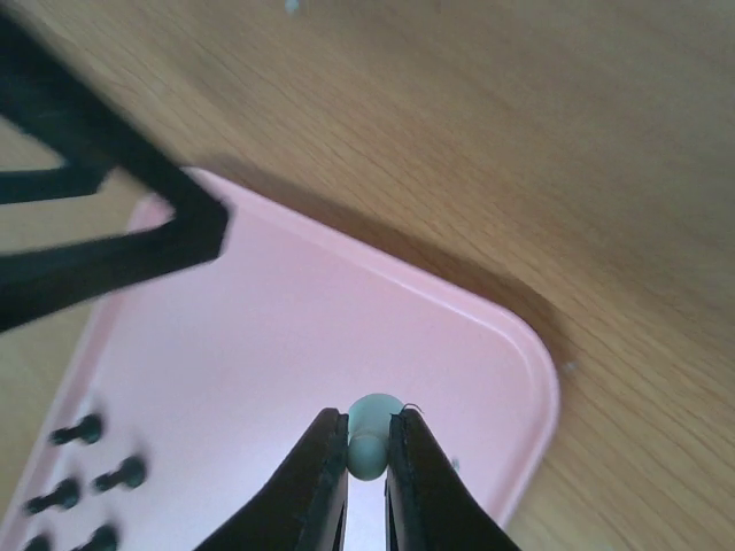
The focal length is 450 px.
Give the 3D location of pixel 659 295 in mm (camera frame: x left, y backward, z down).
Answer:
(-104, -159, 7)

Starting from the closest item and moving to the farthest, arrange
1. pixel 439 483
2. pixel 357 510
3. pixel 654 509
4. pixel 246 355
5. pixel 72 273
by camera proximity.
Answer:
1. pixel 439 483
2. pixel 72 273
3. pixel 654 509
4. pixel 357 510
5. pixel 246 355

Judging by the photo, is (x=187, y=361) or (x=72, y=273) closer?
(x=72, y=273)

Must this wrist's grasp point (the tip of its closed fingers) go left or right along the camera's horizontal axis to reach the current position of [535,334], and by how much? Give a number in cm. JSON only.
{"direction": "right", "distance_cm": 5.9}

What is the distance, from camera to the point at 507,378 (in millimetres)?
172

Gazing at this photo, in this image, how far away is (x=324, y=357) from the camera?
201 millimetres

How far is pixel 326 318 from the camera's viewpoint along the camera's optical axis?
0.666 feet

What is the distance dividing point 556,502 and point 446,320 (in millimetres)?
78

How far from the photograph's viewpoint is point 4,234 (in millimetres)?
296

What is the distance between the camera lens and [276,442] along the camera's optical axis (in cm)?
20.6

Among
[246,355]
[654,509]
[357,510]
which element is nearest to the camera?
[654,509]

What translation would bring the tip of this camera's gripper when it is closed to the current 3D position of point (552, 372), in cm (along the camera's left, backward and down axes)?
(-6.4, -6.1, 0.0)

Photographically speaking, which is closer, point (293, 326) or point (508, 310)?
point (508, 310)

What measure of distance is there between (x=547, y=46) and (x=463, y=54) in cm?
3.4

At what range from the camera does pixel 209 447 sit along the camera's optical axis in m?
0.218

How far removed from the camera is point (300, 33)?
0.227m

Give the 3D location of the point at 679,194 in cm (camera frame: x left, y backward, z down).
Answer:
(-11.2, -16.0, -2.9)

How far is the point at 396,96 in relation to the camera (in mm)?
204

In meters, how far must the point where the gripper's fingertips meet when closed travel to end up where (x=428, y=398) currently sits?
0.092

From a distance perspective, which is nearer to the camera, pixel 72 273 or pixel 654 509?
pixel 72 273

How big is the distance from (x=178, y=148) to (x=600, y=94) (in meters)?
0.210

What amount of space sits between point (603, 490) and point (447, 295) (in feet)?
0.293

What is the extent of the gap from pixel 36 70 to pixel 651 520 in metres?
0.208

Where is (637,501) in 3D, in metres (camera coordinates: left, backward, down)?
(-0.094, -0.155, 0.079)

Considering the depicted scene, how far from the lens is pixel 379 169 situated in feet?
0.668

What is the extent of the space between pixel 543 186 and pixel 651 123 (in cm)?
4.4

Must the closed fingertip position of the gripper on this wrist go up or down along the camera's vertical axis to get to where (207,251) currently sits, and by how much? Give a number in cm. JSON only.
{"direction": "up", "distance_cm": 4.0}
